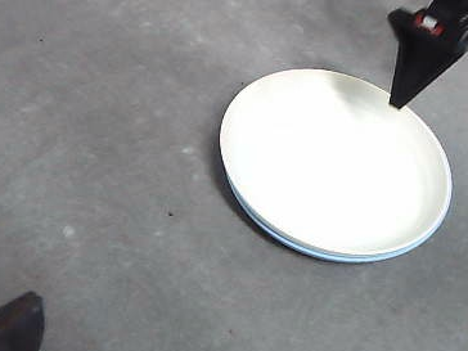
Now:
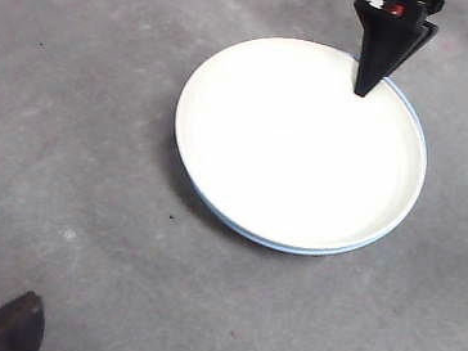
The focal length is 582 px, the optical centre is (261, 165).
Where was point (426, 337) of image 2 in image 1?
[424, 336]
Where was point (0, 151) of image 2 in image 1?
[0, 146]
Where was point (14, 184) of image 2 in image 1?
[14, 180]
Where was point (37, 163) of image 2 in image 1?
[37, 160]
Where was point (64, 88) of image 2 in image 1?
[64, 84]
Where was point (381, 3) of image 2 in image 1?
moved
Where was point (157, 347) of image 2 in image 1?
[155, 344]
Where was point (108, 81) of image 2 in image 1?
[108, 78]
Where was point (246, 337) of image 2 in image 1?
[244, 335]
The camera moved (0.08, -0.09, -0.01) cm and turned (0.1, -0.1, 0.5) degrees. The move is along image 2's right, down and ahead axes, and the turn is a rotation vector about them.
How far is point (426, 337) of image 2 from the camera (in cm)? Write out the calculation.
Match in image 1: (424, 336)
Lens distortion: small
Without the rotation = (424, 336) rotated by (-0.1, 0.1, -0.5) degrees = (427, 336)
Parallax in x = 427 − 426 = 1 px, too small to triangulate
Depth ≈ 44.2 cm
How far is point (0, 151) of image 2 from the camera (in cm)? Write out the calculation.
Match in image 1: (0, 146)
Lens distortion: small
Without the rotation = (0, 146) rotated by (-0.1, 0.1, -0.5) degrees = (1, 149)
Parallax in y = 149 − 151 = -2 px, too small to triangulate
Depth ≈ 49.8 cm
